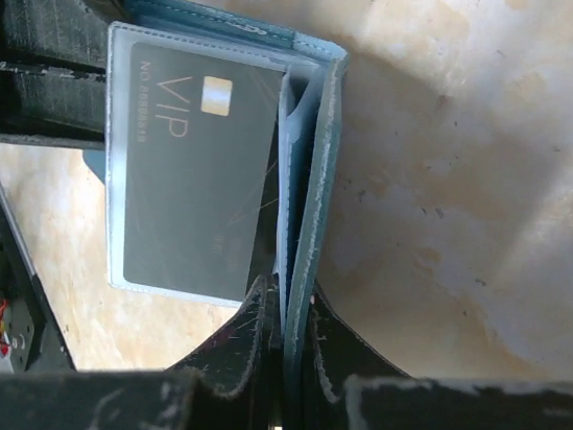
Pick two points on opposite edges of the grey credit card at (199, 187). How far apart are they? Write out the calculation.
Actual size ≈ 7.6 cm
Edge pixels: (196, 293), (205, 55)
Size in the image = √((205 − 196)² + (293 − 55)²) = 238 px
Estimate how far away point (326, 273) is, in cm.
16.2
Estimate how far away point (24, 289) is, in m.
0.392
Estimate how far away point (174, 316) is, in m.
0.236
